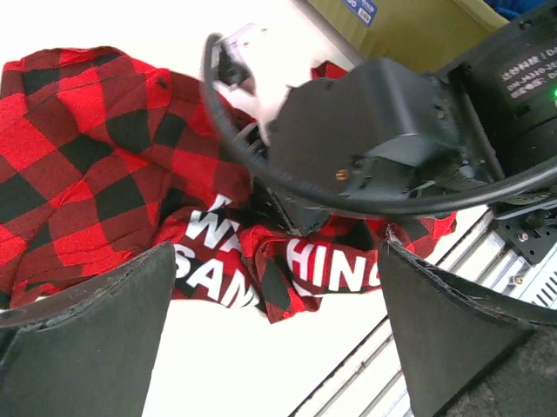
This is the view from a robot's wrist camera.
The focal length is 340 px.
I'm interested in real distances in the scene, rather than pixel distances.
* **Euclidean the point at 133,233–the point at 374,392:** 27 cm
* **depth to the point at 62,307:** 8 cm
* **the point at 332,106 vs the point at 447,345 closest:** the point at 447,345
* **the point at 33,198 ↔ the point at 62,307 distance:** 26 cm
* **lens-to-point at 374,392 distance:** 33 cm
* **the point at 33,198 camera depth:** 29 cm
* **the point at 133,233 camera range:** 30 cm
